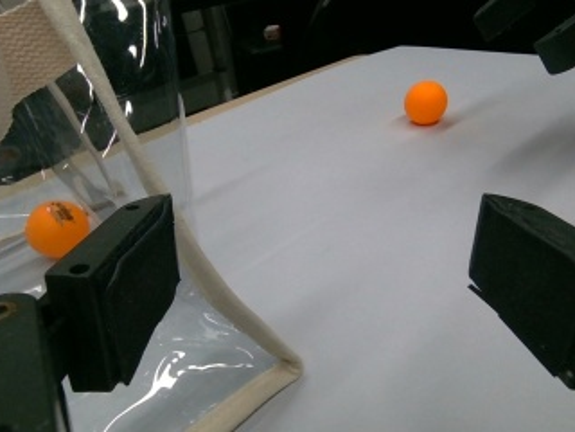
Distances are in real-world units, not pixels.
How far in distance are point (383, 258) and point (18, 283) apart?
240mm

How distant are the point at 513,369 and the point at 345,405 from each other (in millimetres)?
74

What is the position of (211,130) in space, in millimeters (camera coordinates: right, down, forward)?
(-88, -98, 453)

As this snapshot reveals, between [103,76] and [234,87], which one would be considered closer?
[103,76]

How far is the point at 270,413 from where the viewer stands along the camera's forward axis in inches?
6.49

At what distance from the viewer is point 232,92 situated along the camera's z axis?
163.7 cm

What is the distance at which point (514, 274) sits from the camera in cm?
8.2

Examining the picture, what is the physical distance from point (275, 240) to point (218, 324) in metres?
0.075

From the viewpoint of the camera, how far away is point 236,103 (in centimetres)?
58.6

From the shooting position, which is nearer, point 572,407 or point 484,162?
point 572,407

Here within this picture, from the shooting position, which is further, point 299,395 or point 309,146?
point 309,146

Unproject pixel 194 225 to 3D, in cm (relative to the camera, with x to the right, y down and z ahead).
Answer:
(-6.9, 0.7, 29.3)

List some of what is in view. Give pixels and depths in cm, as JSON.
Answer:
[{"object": "inner ball", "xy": [58, 227], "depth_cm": 26.2}, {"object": "loose ball", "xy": [424, 101], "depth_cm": 36.1}]

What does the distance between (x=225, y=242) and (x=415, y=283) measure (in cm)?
12.9

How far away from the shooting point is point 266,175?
34.3 centimetres

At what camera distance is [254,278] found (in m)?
0.236

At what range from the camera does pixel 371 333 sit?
0.191 meters

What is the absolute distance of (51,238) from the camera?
261 mm
